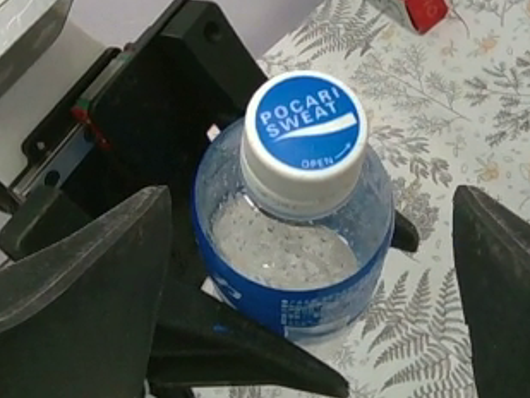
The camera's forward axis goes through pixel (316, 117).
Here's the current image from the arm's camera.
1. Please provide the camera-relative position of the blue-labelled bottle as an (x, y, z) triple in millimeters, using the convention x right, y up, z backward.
(-5, -23, -166)
